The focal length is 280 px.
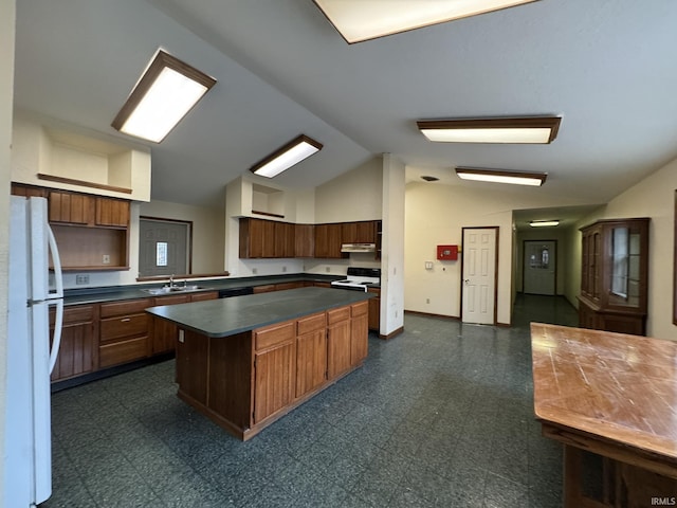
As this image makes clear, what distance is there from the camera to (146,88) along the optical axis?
2.69 m

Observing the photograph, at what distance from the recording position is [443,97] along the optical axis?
2316mm

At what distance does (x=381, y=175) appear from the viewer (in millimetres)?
5402

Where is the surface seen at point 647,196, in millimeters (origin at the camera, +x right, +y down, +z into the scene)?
(3798, -708, 3412)

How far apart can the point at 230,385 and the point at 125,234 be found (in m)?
2.69

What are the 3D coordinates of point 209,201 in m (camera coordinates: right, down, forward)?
(-2.58, -1.05, 5.57)

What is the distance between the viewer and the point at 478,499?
1654 mm

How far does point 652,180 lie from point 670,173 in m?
0.50

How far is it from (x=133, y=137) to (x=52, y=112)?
2.24 feet

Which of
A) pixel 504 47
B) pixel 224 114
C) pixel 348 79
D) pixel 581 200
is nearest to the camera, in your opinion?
pixel 504 47

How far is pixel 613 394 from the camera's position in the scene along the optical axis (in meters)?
1.49

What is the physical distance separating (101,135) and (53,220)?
3.62ft

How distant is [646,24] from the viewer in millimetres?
1345

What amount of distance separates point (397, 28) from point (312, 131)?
102 inches

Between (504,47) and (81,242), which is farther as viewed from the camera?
(81,242)

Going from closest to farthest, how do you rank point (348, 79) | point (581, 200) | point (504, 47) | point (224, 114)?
point (504, 47), point (348, 79), point (224, 114), point (581, 200)

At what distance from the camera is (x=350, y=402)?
2.71m

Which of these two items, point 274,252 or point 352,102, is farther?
point 274,252

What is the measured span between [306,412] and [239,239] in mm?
3524

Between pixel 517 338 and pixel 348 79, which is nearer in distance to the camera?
pixel 348 79

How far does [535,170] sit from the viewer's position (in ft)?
12.2

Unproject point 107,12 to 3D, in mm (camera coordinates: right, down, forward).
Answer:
(-1686, -1763, 2027)

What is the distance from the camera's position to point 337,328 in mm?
3137
